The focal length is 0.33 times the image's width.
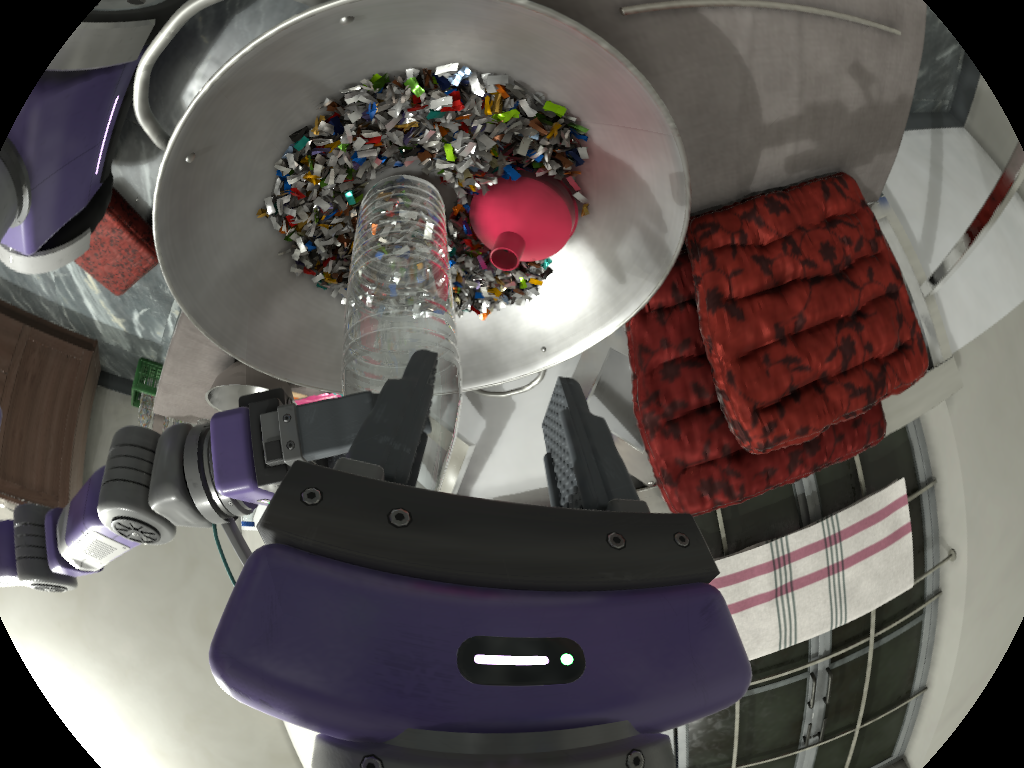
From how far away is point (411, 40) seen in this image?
125 millimetres

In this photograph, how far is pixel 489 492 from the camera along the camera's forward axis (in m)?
0.740

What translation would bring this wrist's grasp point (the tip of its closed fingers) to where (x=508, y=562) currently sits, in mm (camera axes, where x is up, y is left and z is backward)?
(-28, -8, 99)

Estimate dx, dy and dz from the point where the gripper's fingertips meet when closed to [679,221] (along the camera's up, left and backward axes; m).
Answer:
(0.137, -0.147, -0.081)

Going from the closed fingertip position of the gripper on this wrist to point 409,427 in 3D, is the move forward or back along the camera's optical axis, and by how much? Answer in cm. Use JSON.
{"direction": "back", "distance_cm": 5.8}

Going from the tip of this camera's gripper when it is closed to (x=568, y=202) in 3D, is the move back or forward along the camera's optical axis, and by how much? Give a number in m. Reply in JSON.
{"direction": "forward", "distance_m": 0.151}

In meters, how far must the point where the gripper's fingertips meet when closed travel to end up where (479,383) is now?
0.335

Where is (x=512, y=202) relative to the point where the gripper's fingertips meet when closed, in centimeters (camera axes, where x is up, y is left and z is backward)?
(17.6, -0.9, -13.8)

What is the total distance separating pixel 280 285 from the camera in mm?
316

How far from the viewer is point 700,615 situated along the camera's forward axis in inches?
1.84

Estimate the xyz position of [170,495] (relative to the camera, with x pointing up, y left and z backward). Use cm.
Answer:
(-6.7, 20.4, -12.1)

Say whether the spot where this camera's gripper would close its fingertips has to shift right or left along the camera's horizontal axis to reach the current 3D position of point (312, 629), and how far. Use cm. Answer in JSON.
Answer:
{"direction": "left", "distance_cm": 1.9}

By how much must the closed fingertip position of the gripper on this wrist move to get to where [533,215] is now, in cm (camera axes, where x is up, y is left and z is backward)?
(16.3, -2.9, -14.2)

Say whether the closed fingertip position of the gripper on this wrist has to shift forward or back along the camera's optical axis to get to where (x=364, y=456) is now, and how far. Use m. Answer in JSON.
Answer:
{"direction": "back", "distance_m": 0.074}

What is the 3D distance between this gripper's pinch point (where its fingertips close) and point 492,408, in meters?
0.643

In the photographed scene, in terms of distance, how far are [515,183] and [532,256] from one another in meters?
0.083

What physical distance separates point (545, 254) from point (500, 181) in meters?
0.095

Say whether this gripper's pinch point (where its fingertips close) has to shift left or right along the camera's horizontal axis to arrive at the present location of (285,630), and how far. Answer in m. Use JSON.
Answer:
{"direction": "left", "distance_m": 0.023}

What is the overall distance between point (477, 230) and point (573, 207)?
0.106 m

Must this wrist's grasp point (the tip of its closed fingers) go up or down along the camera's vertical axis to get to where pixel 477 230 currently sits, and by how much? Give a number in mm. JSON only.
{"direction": "up", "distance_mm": 169}
